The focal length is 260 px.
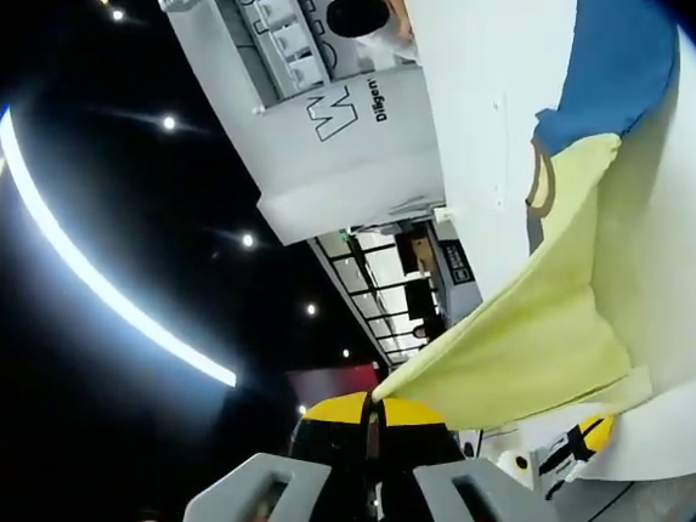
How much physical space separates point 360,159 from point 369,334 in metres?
4.39

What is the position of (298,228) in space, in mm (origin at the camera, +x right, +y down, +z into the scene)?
(-634, -412, 3218)

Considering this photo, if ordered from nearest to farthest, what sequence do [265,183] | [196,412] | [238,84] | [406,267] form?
[196,412] → [238,84] → [265,183] → [406,267]

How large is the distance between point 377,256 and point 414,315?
161.7 cm

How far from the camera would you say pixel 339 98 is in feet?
7.59

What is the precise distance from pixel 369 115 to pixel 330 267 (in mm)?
2815

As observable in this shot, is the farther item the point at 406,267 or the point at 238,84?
the point at 406,267

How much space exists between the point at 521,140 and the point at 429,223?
2519 millimetres

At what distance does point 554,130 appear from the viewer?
22.4 centimetres

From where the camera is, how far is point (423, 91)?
216.9 cm

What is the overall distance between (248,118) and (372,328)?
16.461 feet

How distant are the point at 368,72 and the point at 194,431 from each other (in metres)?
3.84

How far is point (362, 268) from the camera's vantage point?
4.66 metres

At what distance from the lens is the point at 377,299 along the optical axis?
5.19 metres

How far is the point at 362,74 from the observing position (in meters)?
2.05

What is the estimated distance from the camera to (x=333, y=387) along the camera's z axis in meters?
0.88

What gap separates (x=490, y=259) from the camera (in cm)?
71.1

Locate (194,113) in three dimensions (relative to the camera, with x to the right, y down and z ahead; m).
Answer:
(-1.834, -1.776, 2.281)

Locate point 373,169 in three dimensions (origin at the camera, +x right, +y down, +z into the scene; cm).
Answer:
(26.4, -99.2, 263.9)

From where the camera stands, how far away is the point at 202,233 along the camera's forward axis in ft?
8.07

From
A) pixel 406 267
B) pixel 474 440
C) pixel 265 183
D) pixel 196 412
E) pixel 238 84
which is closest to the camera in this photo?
pixel 474 440

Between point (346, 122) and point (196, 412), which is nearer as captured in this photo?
point (196, 412)

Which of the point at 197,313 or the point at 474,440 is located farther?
the point at 197,313
